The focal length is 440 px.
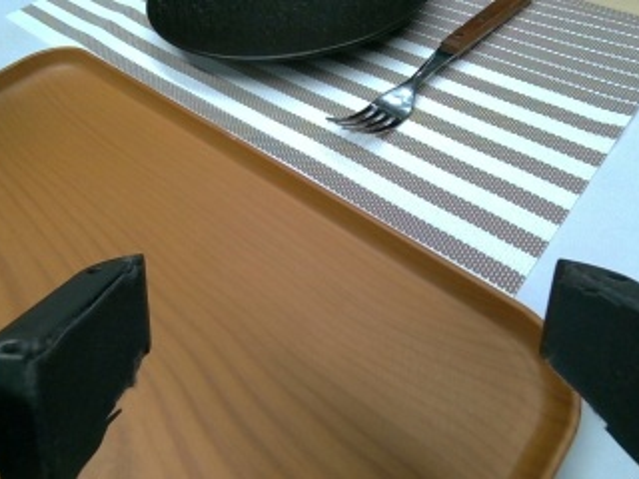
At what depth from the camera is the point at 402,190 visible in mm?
220

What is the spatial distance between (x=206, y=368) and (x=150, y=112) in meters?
0.171

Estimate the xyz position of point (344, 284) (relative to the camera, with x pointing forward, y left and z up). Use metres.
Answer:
(0.187, -0.010, -0.019)

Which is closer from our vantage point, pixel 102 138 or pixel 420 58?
pixel 102 138

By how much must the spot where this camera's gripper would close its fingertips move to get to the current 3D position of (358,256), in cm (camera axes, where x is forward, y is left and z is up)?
(8.1, -1.3, -0.1)

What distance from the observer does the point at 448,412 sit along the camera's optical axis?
0.155 metres

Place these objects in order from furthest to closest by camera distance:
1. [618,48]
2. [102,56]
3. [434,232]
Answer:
[102,56], [618,48], [434,232]

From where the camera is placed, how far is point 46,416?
0.188 feet

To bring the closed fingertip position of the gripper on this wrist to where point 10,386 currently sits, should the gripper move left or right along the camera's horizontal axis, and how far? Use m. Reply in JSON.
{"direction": "left", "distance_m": 0.044}

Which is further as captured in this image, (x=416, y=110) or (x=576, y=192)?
(x=416, y=110)

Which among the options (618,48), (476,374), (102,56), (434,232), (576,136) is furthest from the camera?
(102,56)

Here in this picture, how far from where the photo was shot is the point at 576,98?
252mm

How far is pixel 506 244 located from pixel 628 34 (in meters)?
0.191

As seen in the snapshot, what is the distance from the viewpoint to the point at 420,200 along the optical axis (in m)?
0.216

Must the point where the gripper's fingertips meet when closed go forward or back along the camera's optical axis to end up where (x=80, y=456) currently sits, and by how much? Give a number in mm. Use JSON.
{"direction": "back", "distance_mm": 47}

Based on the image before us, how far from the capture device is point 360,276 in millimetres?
188

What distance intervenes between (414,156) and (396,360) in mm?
114

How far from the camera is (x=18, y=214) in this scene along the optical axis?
22.3cm

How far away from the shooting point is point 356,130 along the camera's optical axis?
0.247m

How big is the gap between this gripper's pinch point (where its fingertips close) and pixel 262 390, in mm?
75

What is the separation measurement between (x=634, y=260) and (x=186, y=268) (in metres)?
0.195

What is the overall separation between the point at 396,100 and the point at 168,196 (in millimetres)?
141

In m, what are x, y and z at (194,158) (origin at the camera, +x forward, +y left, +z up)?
(0.237, 0.069, 0.045)

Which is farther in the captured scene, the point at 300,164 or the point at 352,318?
the point at 300,164

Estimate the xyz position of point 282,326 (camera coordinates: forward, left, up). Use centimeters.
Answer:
(17.7, 1.5, -3.5)

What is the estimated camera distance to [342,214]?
200mm

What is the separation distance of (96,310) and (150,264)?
0.449ft
